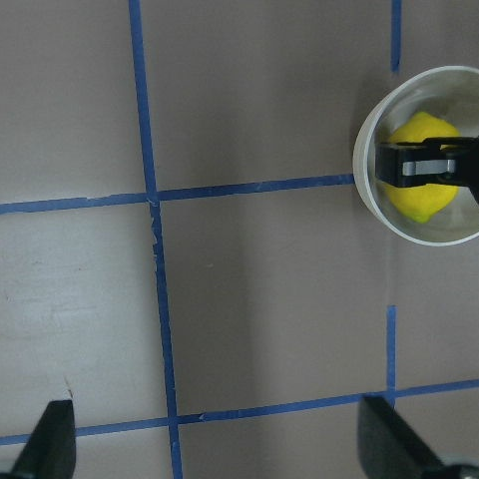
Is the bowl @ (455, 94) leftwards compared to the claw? no
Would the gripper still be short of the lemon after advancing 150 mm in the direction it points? yes
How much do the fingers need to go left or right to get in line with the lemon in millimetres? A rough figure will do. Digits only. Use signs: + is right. 202
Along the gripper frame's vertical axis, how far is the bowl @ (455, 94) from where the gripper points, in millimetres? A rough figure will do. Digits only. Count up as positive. 159
